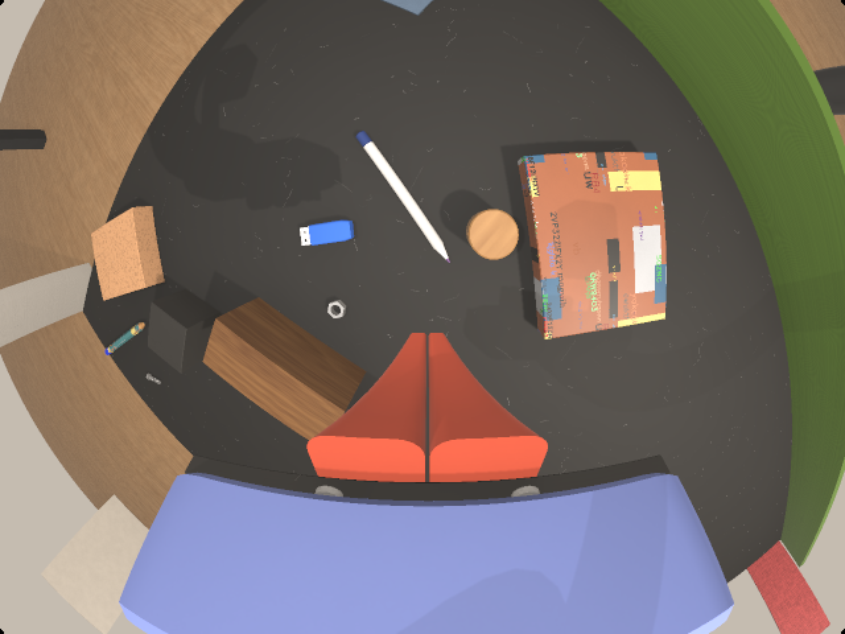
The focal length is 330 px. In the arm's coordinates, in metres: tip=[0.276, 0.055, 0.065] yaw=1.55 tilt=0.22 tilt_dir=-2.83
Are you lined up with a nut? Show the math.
Nut: at (333, 312)
Going straight down, the gripper lands at: (441, 274)
Offset right in the image ≈ -0.086 m
Offset up in the image ≈ -0.030 m
Image right, in the arm's axes = (cos(yaw), sin(yaw)) = (cos(1.55), sin(1.55)) = (0.021, 1.000)
Image up, in the arm's axes = (-sin(yaw), cos(yaw)) = (-1.000, 0.021)
Move = offset right * image right + offset up * image up = -0.086 * (0.021, 1.000) + (-0.030) * (-1.000, 0.021) = (0.028, -0.087) m
New position = tip + move = (0.276, 0.055) + (0.028, -0.087) = (0.304, -0.032) m
Distance to move = sqrt(0.028^2 + (-0.087)^2) = 0.091 m
Lined up (within 0.02 m)? 0.091 >= 0.02, so no
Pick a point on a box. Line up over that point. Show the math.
Box: at (596, 239)
Going straight down, the gripper lands at: (441, 274)
Offset right in the image ≈ 0.111 m
Offset up in the image ≈ 0.032 m
Image right, in the arm's axes = (cos(yaw), sin(yaw)) = (cos(1.55), sin(1.55)) = (0.021, 1.000)
Image up, in the arm's axes = (-sin(yaw), cos(yaw)) = (-1.000, 0.021)
Move = offset right * image right + offset up * image up = 0.111 * (0.021, 1.000) + 0.032 * (-1.000, 0.021) = (-0.030, 0.112) m
New position = tip + move = (0.276, 0.055) + (-0.030, 0.112) = (0.246, 0.167) m
Distance to move = sqrt((-0.030)^2 + 0.112^2) = 0.116 m
Lined up already (within 0.02 m)? 0.116 >= 0.02, so no
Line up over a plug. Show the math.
Plug: at (326, 233)
Going straight down, the gripper lands at: (441, 274)
Offset right in the image ≈ -0.085 m
Offset up in the image ≈ 0.033 m
Image right, in the arm's axes = (cos(yaw), sin(yaw)) = (cos(1.55), sin(1.55)) = (0.021, 1.000)
Image up, in the arm's axes = (-sin(yaw), cos(yaw)) = (-1.000, 0.021)
Move = offset right * image right + offset up * image up = -0.085 * (0.021, 1.000) + 0.033 * (-1.000, 0.021) = (-0.035, -0.084) m
New position = tip + move = (0.276, 0.055) + (-0.035, -0.084) = (0.241, -0.029) m
Distance to move = sqrt((-0.035)^2 + (-0.084)^2) = 0.091 m
Lined up already (within 0.02 m)? 0.091 >= 0.02, so no
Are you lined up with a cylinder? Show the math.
Cylinder: at (493, 234)
Going straight down, the gripper lands at: (441, 274)
Offset right in the image ≈ 0.034 m
Offset up in the image ≈ 0.032 m
Image right, in the arm's axes = (cos(yaw), sin(yaw)) = (cos(1.55), sin(1.55)) = (0.021, 1.000)
Image up, in the arm's axes = (-sin(yaw), cos(yaw)) = (-1.000, 0.021)
Move = offset right * image right + offset up * image up = 0.034 * (0.021, 1.000) + 0.032 * (-1.000, 0.021) = (-0.031, 0.035) m
New position = tip + move = (0.276, 0.055) + (-0.031, 0.035) = (0.245, 0.090) m
Distance to move = sqrt((-0.031)^2 + 0.035^2) = 0.047 m
Lined up (within 0.02 m)? 0.047 >= 0.02, so no
